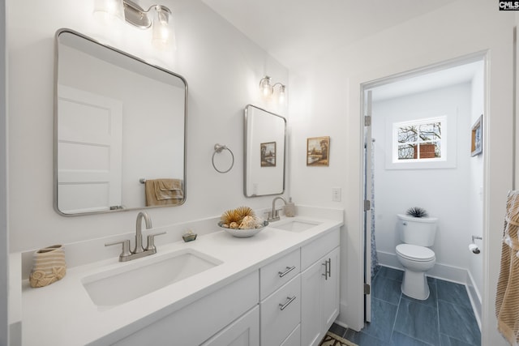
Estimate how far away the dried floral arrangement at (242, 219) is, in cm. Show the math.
Edges: (219, 223), (265, 223)
Real span ≈ 30.1 cm
Apparent span = 265 - 219 = 46 px
Focal length ≈ 220 px
Depth = focal length × real span / apparent span = 220 × 30.1 / 46 = 144.0 cm
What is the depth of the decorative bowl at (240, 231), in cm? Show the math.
Edges: (217, 224), (268, 223)
Real span ≈ 31.1 cm
Apparent span = √((268 - 217)² + (224 - 223)²) = 51 px
Depth = focal length × real span / apparent span = 220 × 31.1 / 51 = 134.2 cm
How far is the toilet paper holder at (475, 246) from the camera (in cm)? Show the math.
Edges: (476, 235), (474, 254)
Real span ≈ 12.3 cm
Apparent span = √((476 - 474)² + (254 - 235)²) = 19 px
Depth = focal length × real span / apparent span = 220 × 12.3 / 19 = 142.4 cm
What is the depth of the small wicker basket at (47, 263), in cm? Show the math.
Edges: (47, 246), (47, 285)
Real span ≈ 14.4 cm
Apparent span = 285 - 246 = 39 px
Depth = focal length × real span / apparent span = 220 × 14.4 / 39 = 81.2 cm
